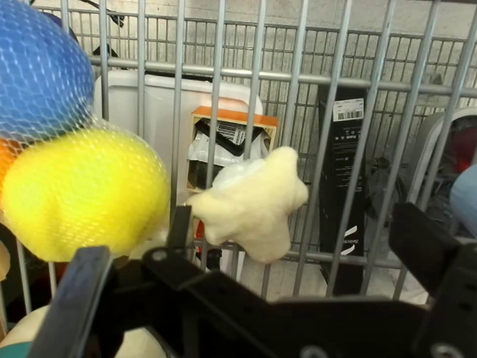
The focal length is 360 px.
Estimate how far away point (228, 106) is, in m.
0.59
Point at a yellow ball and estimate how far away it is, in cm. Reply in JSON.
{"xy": [86, 193], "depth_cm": 16.2}
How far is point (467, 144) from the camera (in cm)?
61.4
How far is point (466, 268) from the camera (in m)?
0.10
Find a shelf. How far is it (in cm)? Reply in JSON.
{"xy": [275, 76], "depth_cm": 19.1}
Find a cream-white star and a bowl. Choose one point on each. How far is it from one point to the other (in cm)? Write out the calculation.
Cream-white star: at (253, 204), depth ≈ 17.8 cm
Bowl: at (23, 329), depth ≈ 21.8 cm
Gap in the image plane ≈ 15.6 cm
Depth gap = 21.8 - 17.8 = 4.0 cm
Distance = √(gap in the image plane² + depth gap²) = √(15.6² + 4.0²) = 16.1 cm
